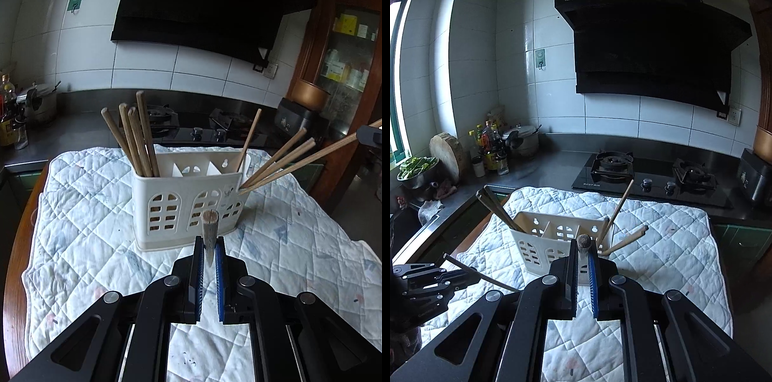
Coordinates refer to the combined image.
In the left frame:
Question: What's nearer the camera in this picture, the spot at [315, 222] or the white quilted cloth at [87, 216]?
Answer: the white quilted cloth at [87, 216]

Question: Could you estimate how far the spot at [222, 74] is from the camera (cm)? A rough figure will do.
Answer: 101 cm

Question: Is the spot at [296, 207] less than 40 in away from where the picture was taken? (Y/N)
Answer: Y

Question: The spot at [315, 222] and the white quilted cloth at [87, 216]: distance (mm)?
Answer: 534 mm

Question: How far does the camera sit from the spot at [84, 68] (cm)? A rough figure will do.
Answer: 75 cm

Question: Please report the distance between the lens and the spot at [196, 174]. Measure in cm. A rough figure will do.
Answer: 32 cm

